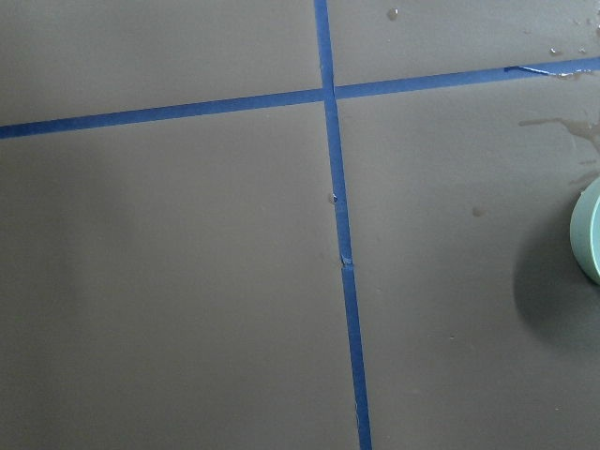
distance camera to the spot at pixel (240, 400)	35.7 centimetres
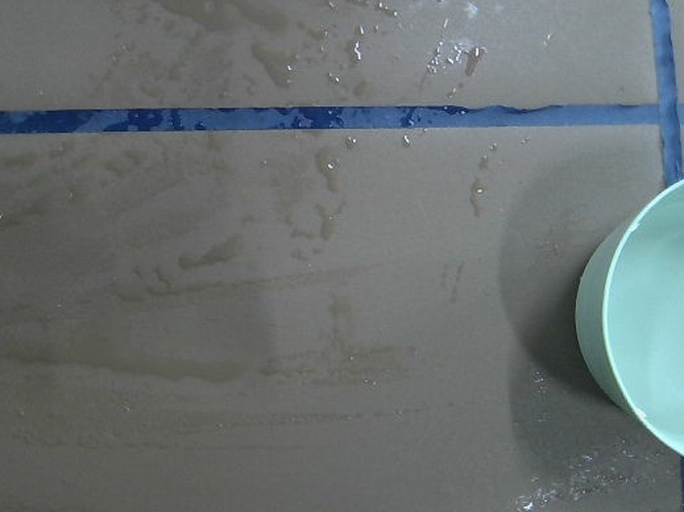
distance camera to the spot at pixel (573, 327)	28.3 centimetres
